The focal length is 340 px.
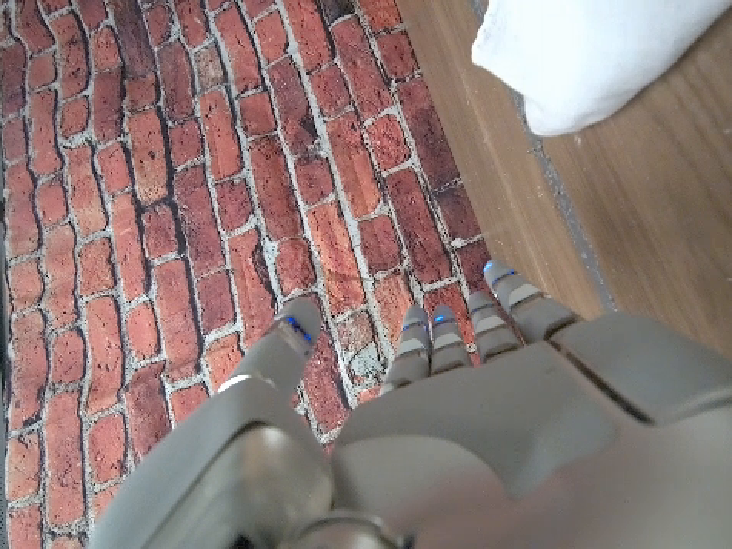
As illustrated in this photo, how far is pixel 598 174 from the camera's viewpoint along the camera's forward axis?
0.190 meters

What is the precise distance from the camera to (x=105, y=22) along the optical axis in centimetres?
79.5

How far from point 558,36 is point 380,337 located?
41.6 centimetres

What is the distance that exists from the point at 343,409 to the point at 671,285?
43.6 centimetres

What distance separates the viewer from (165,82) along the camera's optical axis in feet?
2.393

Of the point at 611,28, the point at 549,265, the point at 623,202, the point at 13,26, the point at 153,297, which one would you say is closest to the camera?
the point at 611,28

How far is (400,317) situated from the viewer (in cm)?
51.3

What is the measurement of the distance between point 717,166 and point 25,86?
1.123 metres

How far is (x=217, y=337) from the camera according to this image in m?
0.568

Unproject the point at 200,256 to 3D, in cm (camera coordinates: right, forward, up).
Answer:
(-27.5, 60.8, 2.8)

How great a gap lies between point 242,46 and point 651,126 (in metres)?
0.754

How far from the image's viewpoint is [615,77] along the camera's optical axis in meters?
0.130

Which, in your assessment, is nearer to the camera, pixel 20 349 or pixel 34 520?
pixel 34 520

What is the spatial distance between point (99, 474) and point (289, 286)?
381mm

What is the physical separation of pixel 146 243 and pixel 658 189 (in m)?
0.709

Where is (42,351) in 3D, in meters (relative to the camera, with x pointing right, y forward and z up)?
(-0.548, 0.635, -0.122)

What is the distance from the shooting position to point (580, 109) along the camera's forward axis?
15.4 cm

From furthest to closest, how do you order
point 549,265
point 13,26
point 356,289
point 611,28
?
point 13,26 > point 356,289 > point 549,265 > point 611,28

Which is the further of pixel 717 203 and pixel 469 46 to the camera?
pixel 469 46

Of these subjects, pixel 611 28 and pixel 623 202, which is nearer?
pixel 611 28

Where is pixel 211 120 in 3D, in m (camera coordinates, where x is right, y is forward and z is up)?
(-0.284, 0.676, 0.263)

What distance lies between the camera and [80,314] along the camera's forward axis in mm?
639

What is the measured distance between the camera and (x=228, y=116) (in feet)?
2.206
